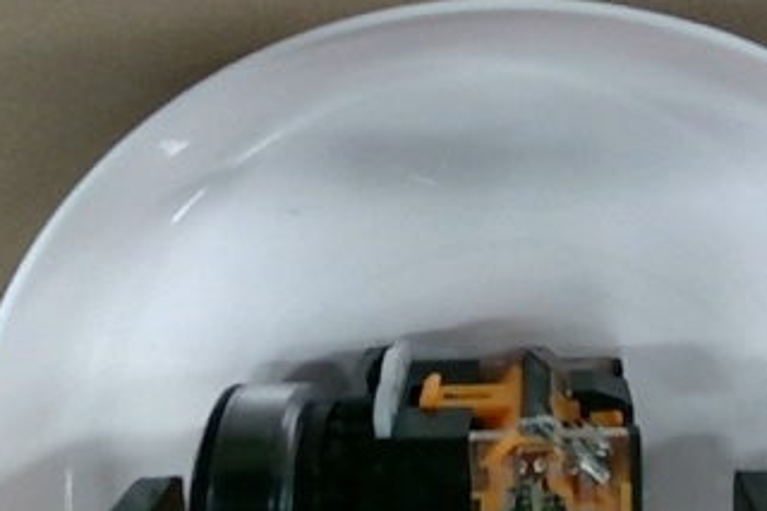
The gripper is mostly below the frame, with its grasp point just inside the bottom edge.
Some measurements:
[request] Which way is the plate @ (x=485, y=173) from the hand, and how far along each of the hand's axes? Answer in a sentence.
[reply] My fingers reach the plate once I move 0.2 inches right, 2.3 inches up and 0.2 inches back.
